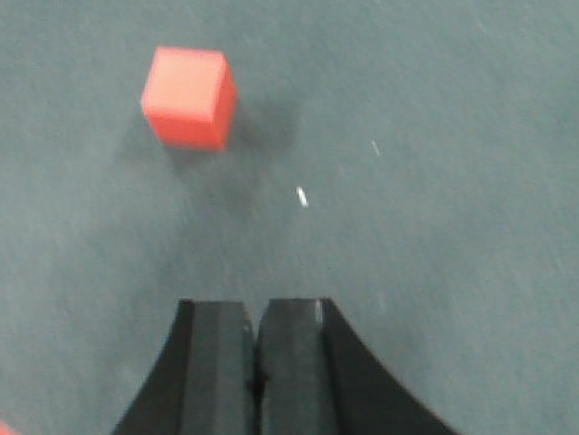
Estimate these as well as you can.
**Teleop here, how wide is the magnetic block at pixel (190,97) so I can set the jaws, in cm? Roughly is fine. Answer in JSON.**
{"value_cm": 5}

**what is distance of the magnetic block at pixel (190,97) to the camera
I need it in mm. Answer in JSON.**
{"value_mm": 288}

